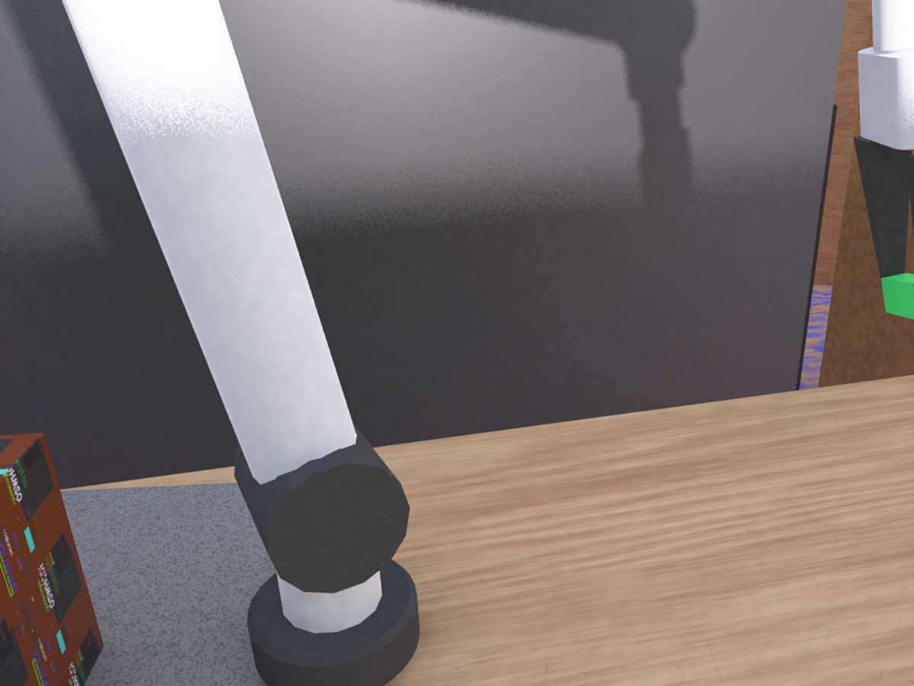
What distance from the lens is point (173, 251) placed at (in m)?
0.361

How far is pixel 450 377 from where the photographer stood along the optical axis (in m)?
1.093

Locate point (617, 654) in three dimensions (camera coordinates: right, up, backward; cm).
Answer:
(9.7, -18.7, -47.7)

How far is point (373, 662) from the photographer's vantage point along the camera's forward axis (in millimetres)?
447

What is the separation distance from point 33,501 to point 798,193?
1.004 meters

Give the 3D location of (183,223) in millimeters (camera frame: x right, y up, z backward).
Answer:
(-121, 53, -350)

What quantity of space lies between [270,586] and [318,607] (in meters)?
0.060

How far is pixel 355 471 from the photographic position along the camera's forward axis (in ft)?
1.343

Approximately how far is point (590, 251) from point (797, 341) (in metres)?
0.366

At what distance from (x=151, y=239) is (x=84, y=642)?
581 mm

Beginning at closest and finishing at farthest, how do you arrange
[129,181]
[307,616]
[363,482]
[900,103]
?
1. [363,482]
2. [307,616]
3. [900,103]
4. [129,181]

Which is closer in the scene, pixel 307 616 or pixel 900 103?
pixel 307 616

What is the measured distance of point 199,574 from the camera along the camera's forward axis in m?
0.563

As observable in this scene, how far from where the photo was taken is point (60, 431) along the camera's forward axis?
3.339ft

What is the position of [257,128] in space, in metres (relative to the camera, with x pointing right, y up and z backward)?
(-0.092, 0.099, -0.365)

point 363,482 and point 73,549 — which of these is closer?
point 363,482

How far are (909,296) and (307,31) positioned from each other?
671 millimetres

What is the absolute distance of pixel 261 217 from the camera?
1.185ft

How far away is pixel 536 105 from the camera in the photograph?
38.44 inches

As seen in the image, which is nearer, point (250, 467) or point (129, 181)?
point (250, 467)

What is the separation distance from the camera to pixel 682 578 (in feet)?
1.759

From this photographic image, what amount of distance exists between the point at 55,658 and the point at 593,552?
346 mm

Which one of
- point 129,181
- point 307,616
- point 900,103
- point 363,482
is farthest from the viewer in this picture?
point 129,181
